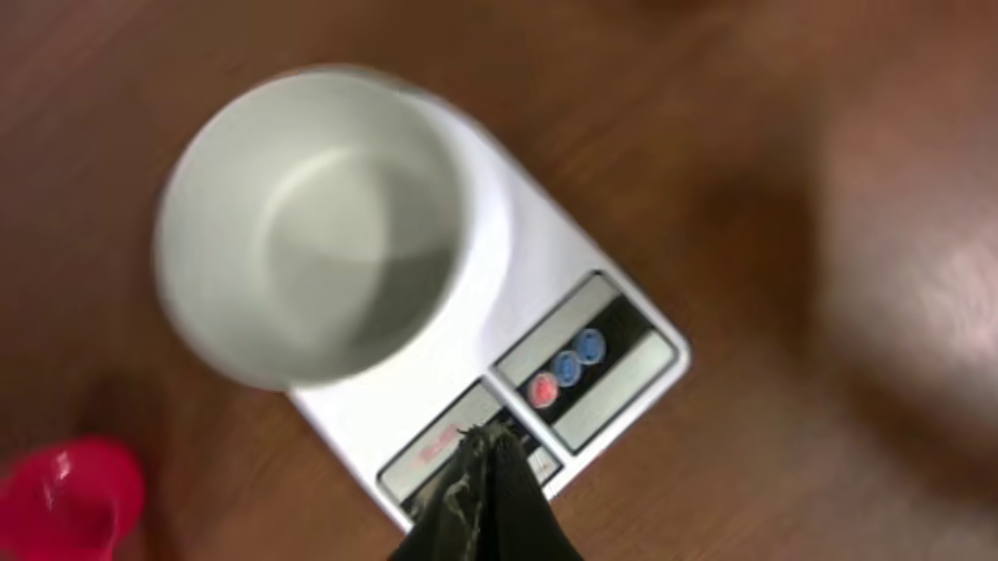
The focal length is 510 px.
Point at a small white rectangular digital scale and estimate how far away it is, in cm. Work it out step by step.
Location: (549, 352)
Edges: (327, 442), (564, 212)
Apparent size = √((564 - 327)² + (442 - 212)²) = 330 px
Real size ≈ 15.4 cm
Depth = focal length · real size / apparent size = 510 · 15.4 / 330 = 23.8 cm
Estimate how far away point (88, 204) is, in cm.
29.4
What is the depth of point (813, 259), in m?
0.247
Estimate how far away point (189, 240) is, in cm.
19.6
